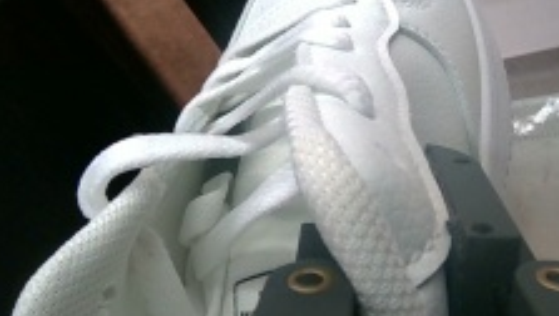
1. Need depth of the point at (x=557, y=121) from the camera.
Roughly 25.7 centimeters.
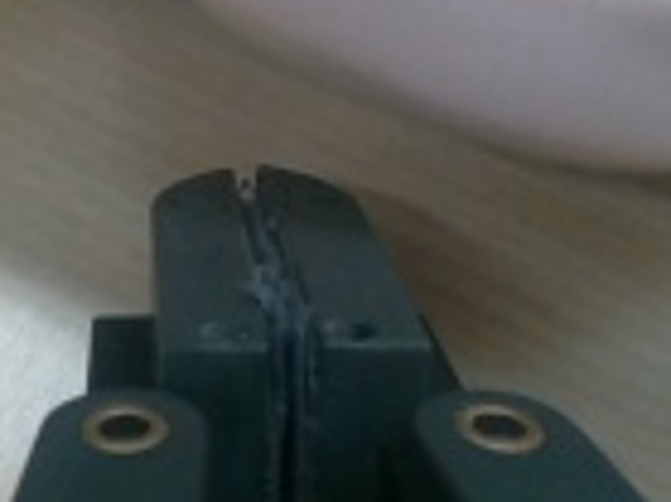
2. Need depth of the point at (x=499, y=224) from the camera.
Roughly 12.3 centimeters.
